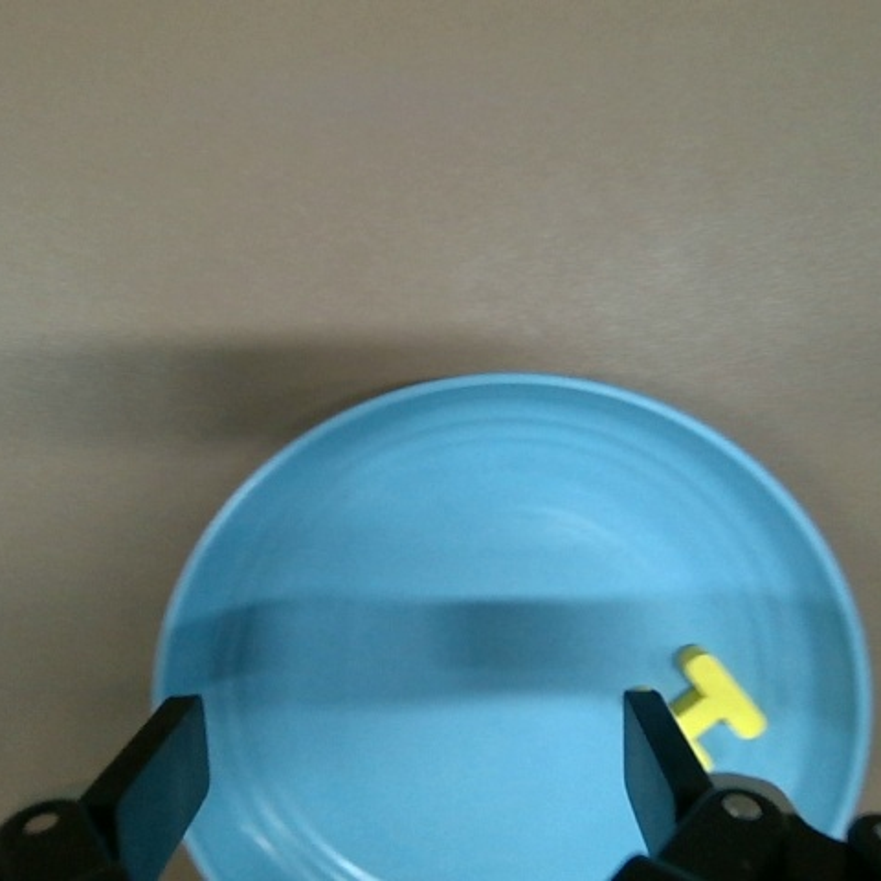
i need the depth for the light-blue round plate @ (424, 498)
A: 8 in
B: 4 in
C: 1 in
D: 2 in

A: 8 in

